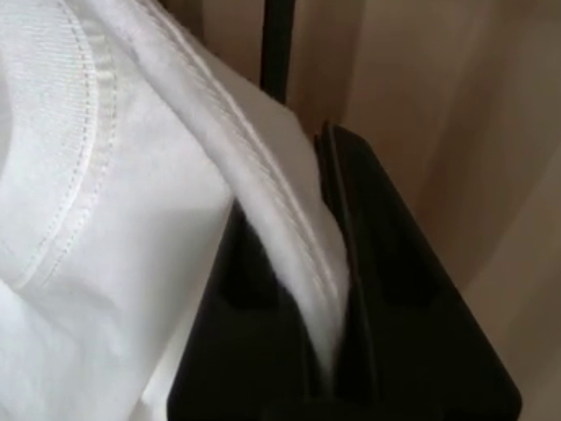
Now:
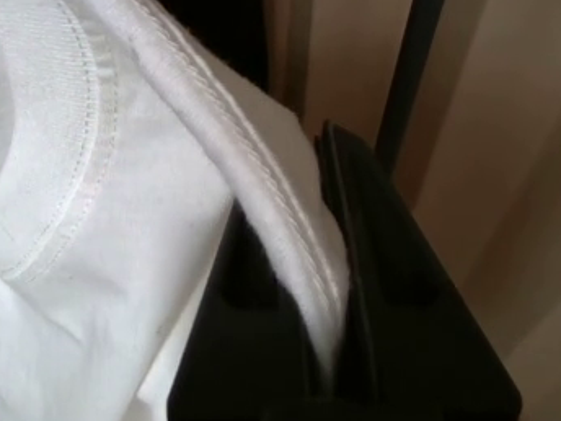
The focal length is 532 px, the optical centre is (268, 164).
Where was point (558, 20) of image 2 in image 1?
[435, 19]
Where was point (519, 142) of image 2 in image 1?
[417, 138]
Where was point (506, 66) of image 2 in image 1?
[394, 66]
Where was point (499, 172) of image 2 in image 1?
[403, 167]
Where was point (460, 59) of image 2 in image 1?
[351, 62]
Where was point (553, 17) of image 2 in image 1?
[430, 16]
